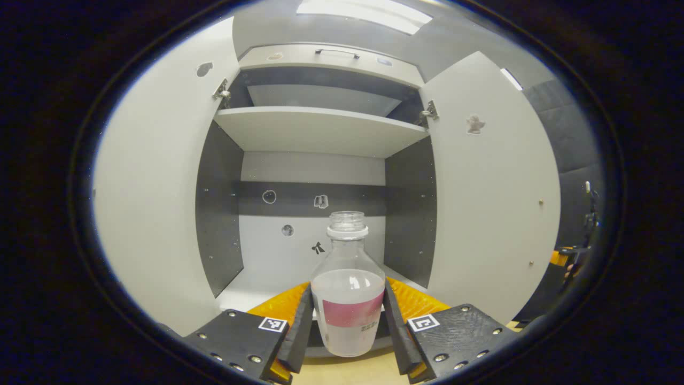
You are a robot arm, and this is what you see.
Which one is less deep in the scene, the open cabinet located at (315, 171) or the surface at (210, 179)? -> the surface at (210, 179)
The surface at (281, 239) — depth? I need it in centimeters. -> 50.8 cm
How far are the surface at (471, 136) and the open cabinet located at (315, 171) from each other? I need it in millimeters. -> 463 mm
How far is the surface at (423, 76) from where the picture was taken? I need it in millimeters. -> 382 mm
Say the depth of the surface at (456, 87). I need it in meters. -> 0.244 m
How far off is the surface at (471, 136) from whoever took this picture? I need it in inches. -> 9.6 in
